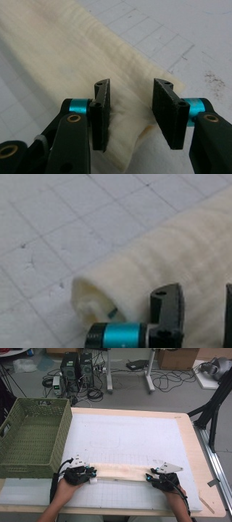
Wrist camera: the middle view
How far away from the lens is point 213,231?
126 mm

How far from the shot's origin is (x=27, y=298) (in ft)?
0.414

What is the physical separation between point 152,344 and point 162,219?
92mm

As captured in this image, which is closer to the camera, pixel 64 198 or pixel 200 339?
pixel 200 339

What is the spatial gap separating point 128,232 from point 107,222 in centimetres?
1.1

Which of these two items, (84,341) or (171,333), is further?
(84,341)

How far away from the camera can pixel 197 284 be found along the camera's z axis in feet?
0.364

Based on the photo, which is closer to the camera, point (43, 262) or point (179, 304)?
point (179, 304)

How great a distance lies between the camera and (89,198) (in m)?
0.162

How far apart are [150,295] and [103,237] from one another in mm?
57

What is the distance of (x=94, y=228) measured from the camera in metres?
0.150

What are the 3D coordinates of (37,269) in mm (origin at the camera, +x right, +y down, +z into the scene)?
(-30, 4, 135)

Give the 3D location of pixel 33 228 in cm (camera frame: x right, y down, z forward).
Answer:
(-3.4, -1.4, 14.9)

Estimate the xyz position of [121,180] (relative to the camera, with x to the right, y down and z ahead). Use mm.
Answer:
(4, -40, 171)

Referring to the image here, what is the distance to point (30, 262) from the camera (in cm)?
13.7

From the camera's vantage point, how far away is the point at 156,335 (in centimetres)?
7.2

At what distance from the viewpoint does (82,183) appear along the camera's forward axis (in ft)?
0.554

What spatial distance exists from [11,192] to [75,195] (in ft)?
0.094

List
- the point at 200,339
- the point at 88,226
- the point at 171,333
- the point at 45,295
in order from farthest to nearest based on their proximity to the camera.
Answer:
the point at 88,226 → the point at 45,295 → the point at 200,339 → the point at 171,333

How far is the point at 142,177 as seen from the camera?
0.174 metres

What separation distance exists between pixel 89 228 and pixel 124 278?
0.055 meters

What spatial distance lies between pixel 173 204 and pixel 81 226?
0.153ft

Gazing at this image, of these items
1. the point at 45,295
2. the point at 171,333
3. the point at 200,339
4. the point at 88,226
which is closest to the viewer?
the point at 171,333
